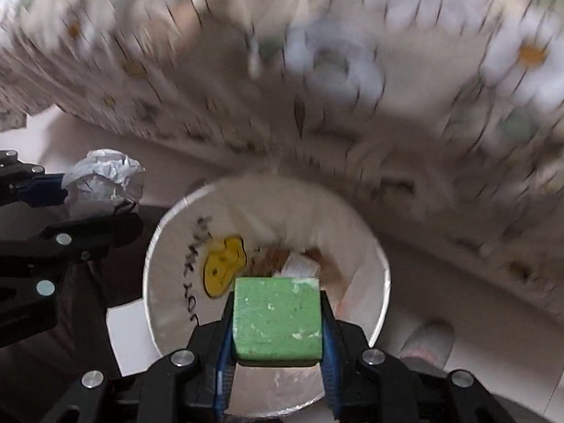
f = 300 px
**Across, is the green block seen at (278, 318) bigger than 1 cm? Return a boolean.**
True

